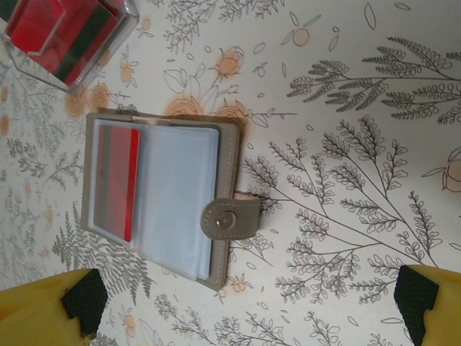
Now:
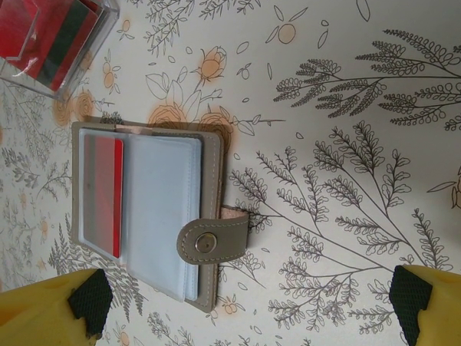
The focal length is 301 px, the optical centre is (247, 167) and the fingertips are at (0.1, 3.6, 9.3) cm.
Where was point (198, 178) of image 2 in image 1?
[214, 165]
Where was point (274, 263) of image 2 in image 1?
[282, 243]
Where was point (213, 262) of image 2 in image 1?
[229, 240]
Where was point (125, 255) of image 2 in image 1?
[136, 239]
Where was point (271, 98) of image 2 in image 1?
[284, 94]
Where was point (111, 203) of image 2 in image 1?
[124, 190]
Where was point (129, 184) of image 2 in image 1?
[144, 171]
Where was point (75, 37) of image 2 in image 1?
[95, 37]
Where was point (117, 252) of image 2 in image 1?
[129, 236]
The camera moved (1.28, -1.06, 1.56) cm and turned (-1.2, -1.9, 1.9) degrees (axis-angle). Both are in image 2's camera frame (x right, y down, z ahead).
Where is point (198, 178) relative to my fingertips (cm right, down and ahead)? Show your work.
Match in image 1: (214, 165)
Lens distortion: small
Corrected for the turn = (214, 165) rotated by (1.2, 1.9, -1.9) degrees = (224, 160)
Parallax in x = 224 - 198 = 26 px
Pixels from centre = 224 - 247 = -23 px
Depth = (focal length · move right - pixels from centre · move ahead) / parallax = (301 · 1.28 - (-23) · 1.56) / 26 = (385.28 - (-35.88)) / 26 = 421.16 / 26 = 16.2 cm
Right of the camera = (x - centre x) · depth / focal length = (198 - 247) · 16.2 / 301 = -2.6 cm
Down from the camera = (y - centre y) · depth / focal length = (178 - 167) · 16.2 / 301 = 0.6 cm
From the fingertips = (right, down, depth) - fingertips = (-2.6, 0.6, 16.2) - (0.1, 3.6, 9.3) = (-2.7, -3.0, 6.9) cm
Would closing now pinch that exact spot? no
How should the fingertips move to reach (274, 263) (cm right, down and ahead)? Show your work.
Match in image 1: (282, 243)
Lens distortion: small
Corrected for the turn = (282, 243) rotated by (1.2, 1.9, -1.9) degrees = (294, 235)
Parallax in y = 235 - 263 = -28 px
Pixels from centre = 235 - 167 = 68 px
Depth = (focal length · move down - pixels from centre · move ahead) / parallax = (301 · (-1.06) - 68 · 1.56) / (-28) = (-319.06 - 106.08) / (-28) = -425.14 / (-28) = 15.2 cm
Right of the camera = (x - centre x) · depth / focal length = (274 - 247) · 15.2 / 301 = 1.4 cm
Down from the camera = (y - centre y) · depth / focal length = (263 - 167) · 15.2 / 301 = 4.8 cm
From the fingertips = (right, down, depth) - fingertips = (1.4, 4.8, 15.2) - (0.1, 3.6, 9.3) = (1.3, 1.2, 5.9) cm
Would closing now pinch that exact spot? no
